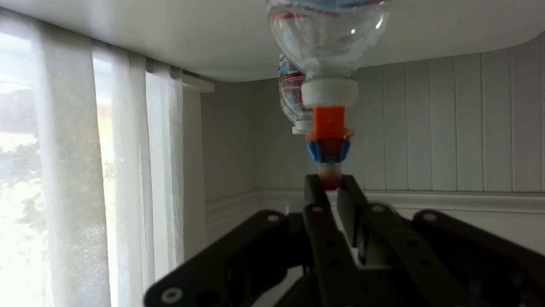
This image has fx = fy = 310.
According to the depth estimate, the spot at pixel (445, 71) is 1056 mm from the camera.
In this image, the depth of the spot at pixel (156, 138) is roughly 791 mm.
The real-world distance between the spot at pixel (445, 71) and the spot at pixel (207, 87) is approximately 792 mm.
